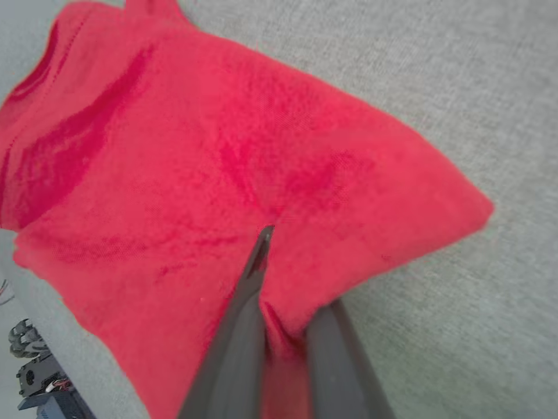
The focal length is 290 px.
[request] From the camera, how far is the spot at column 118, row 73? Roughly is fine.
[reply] 14 cm
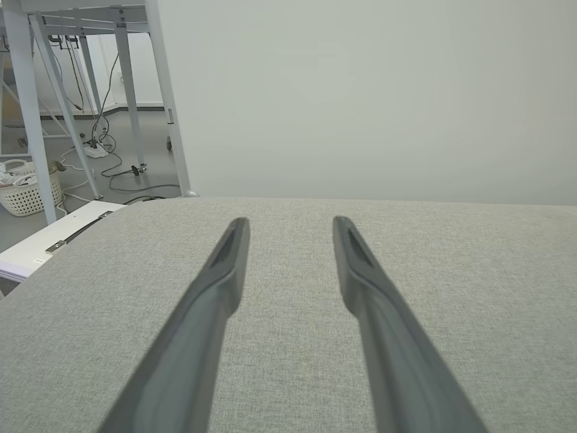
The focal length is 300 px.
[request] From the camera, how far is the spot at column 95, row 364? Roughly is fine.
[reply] 23 cm
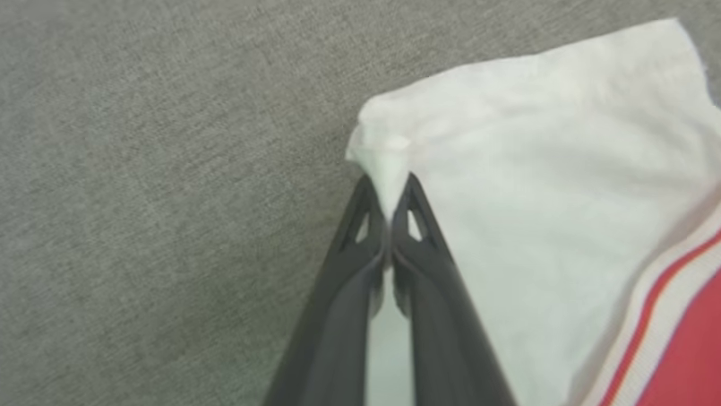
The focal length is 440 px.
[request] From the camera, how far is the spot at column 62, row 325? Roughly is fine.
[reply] 13 cm
